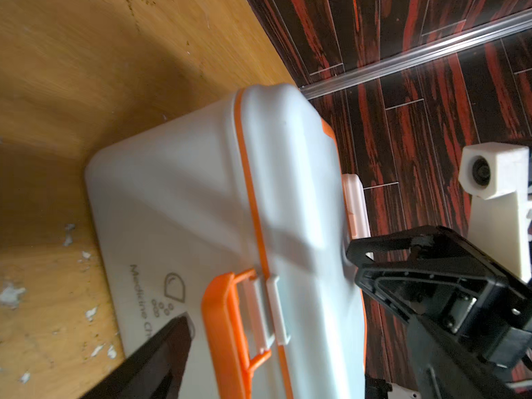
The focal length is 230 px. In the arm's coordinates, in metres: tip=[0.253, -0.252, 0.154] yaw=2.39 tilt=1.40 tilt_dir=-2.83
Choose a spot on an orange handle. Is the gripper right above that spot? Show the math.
Orange handle: pixel (215, 309)
Spot straight below the gripper: (66, 338)
Offset right in the picture ~ -0.019 m (measured parallel to the ground, though from here the point appears right of the landing spot)
Offset up in the picture ~ 0.006 m
Picture right, in the arm's axes = (cos(yaw), sin(yaw)) = (cos(2.39), sin(2.39)) = (-0.731, 0.683)
Picture up, in the arm's axes = (-sin(yaw), cos(yaw)) = (-0.683, -0.731)
Move = offset right * picture right + offset up * picture up = -0.019 * (-0.731, 0.683) + 0.006 * (-0.683, -0.731) = (0.010, -0.017) m
Goal = tip + move = (0.253, -0.252) + (0.010, -0.017) = (0.263, -0.269) m
Distance to move = sqrt(0.010**2 + (-0.017)**2) = 0.01972 m
Lined up (within 0.02 m)? 0.01972 < 0.02, so yes
